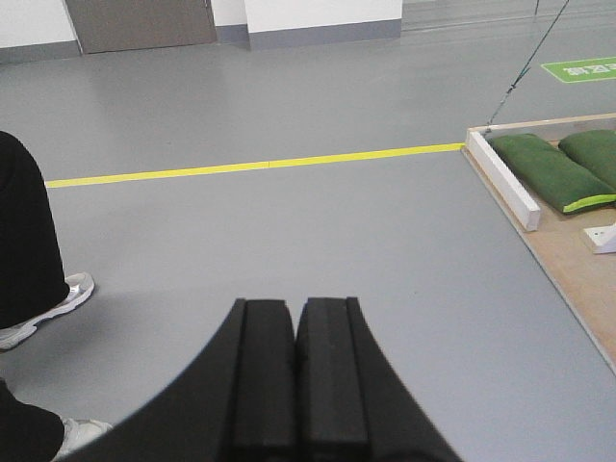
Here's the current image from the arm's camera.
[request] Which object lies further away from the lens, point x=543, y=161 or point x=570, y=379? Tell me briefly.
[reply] I think point x=543, y=161.
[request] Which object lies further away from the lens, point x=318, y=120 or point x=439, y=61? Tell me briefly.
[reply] I think point x=439, y=61.
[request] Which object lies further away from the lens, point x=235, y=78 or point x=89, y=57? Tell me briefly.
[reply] I think point x=89, y=57.
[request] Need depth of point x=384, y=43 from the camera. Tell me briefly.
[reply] Maybe 296 centimeters.
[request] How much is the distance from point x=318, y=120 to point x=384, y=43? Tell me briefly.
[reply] Straight line: 109 centimeters.
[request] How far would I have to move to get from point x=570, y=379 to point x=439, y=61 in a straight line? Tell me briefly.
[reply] About 202 centimeters apart.
